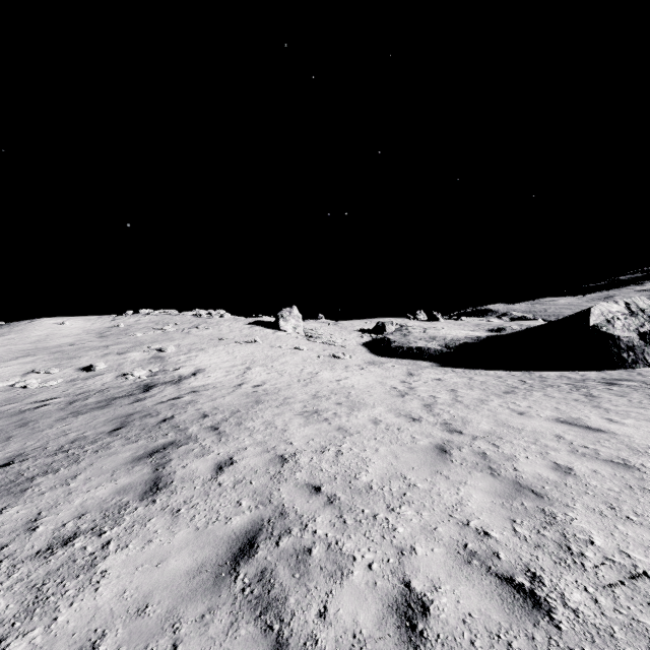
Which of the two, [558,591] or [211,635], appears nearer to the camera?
[211,635]

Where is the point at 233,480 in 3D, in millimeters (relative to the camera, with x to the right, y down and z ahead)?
(-1529, 2593, 5406)

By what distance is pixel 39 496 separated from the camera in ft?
17.4

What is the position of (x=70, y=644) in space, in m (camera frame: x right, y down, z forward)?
(-2.15, 2.69, 2.74)

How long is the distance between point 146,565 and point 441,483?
13.3 feet

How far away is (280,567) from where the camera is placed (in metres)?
3.44

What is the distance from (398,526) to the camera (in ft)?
13.0

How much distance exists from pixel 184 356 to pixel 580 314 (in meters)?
29.4

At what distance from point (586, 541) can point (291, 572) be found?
3245 mm

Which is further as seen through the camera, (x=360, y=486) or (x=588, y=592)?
(x=360, y=486)

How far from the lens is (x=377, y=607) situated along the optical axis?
2879mm

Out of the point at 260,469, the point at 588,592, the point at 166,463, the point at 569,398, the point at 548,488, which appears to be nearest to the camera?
the point at 588,592

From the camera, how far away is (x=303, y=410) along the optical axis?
987cm

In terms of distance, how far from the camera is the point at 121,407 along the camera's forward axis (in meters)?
11.5

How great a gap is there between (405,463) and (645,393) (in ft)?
42.9

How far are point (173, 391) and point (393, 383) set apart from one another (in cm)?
998

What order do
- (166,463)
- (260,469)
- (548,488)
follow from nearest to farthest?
1. (548,488)
2. (260,469)
3. (166,463)

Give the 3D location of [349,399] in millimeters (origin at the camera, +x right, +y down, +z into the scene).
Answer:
(871, 2613, 11375)

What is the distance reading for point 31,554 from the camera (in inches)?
154

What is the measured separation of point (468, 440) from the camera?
6.98m

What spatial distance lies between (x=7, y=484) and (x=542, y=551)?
834 cm

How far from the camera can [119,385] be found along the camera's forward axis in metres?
15.7

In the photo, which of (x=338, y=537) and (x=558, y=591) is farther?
(x=338, y=537)
